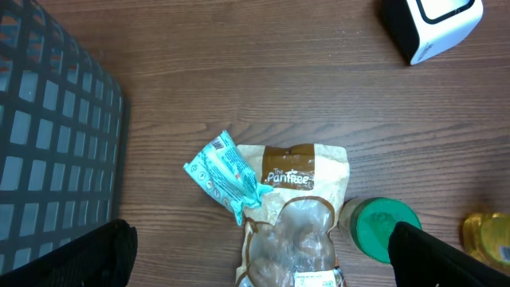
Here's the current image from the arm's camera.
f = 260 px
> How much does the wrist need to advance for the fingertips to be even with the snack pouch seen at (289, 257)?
I'd say 14.7cm.
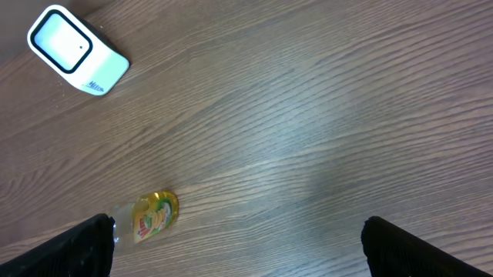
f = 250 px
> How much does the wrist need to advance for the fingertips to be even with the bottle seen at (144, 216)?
I'd say 18.5cm.
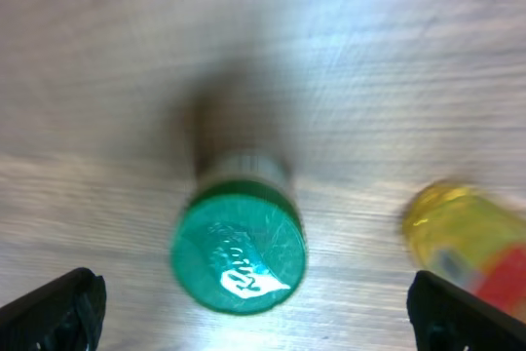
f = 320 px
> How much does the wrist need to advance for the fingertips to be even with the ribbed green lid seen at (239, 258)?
I'd say 5.6cm.
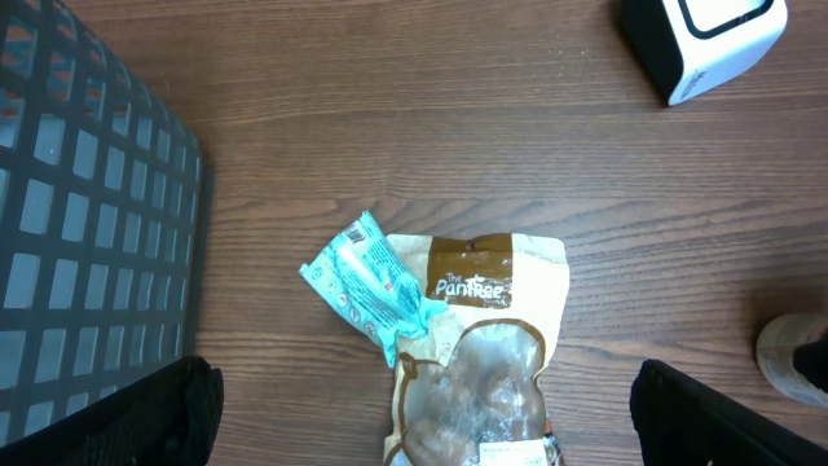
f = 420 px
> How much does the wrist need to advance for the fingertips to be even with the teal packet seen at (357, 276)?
I'd say 21.5cm.
